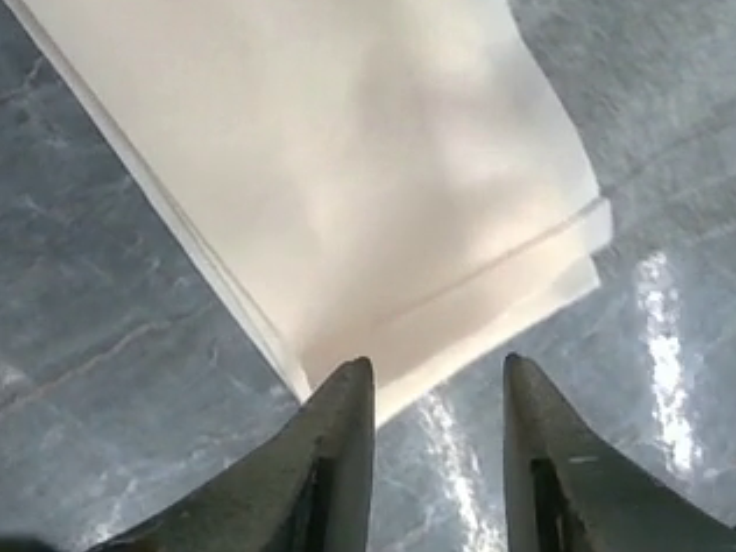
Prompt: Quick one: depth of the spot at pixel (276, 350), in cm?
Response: I'd estimate 19.2 cm.

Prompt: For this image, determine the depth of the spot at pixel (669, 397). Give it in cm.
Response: I'd say 25.0 cm.

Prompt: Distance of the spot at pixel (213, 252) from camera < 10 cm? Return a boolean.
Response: False

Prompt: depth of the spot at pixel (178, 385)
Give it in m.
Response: 0.186 m from the camera.

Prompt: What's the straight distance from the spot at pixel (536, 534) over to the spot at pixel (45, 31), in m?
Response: My estimate is 0.110 m.

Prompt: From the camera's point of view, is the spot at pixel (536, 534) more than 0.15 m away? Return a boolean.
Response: False

